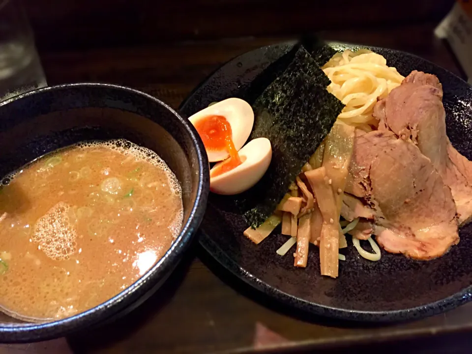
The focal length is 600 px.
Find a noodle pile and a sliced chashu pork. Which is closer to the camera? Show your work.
Noodle pile: pixel (360, 84), depth ≈ 42.5 cm
Sliced chashu pork: pixel (403, 196), depth ≈ 37.6 cm
Comparison: 37.6 < 42.5
Closer: sliced chashu pork
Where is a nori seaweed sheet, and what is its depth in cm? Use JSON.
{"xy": [288, 132], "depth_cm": 38.7}
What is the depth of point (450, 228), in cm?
36.9
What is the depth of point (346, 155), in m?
0.38
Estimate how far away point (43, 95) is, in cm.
31.2
